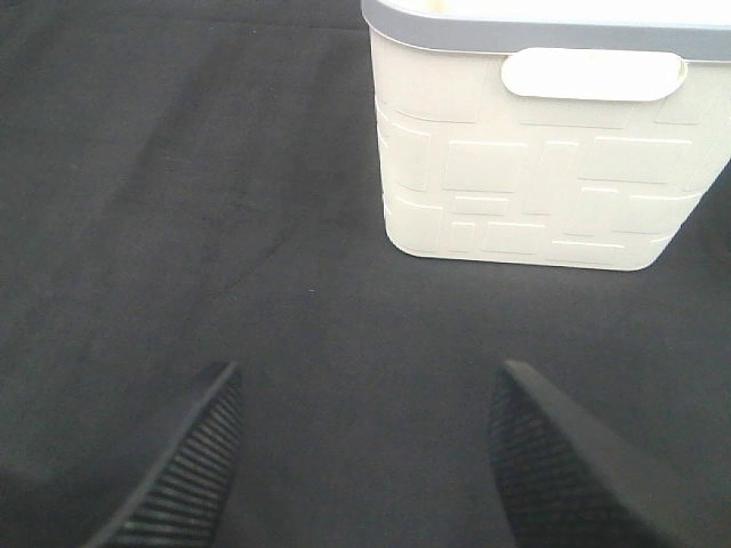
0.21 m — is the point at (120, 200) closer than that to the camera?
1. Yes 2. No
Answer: 2
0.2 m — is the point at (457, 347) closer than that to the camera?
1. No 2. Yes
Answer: 1
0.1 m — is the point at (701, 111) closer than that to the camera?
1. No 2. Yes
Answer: 1
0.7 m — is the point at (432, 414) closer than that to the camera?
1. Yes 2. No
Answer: 1
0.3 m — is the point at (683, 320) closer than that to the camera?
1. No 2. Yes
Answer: 1
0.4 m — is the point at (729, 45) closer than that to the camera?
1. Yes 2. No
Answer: 1
